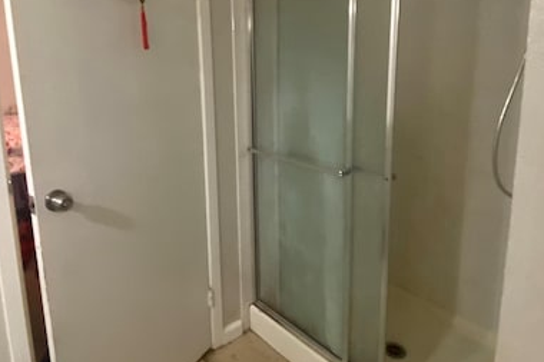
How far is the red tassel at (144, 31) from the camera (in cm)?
132.7
